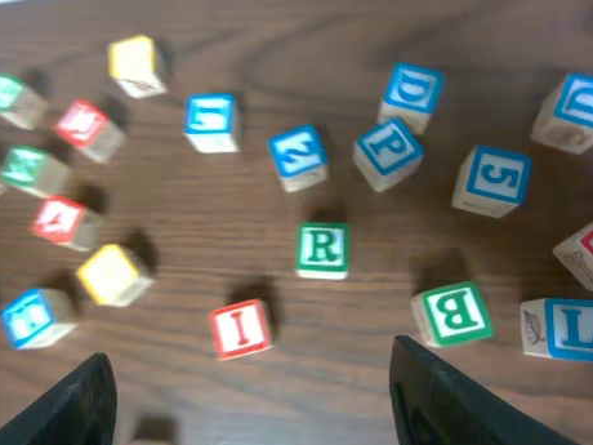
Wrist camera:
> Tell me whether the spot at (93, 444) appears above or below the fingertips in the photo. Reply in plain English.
The spot at (93, 444) appears below the fingertips in the photo.
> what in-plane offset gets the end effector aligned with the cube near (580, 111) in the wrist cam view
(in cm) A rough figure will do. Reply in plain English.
The offset is 19 centimeters to the right and 3 centimeters up.
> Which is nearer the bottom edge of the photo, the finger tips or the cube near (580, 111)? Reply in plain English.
The finger tips are nearer the bottom of the photo than the cube near (580, 111).
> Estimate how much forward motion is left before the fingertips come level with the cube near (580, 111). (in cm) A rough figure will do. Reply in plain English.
That'd be 17 centimeters.
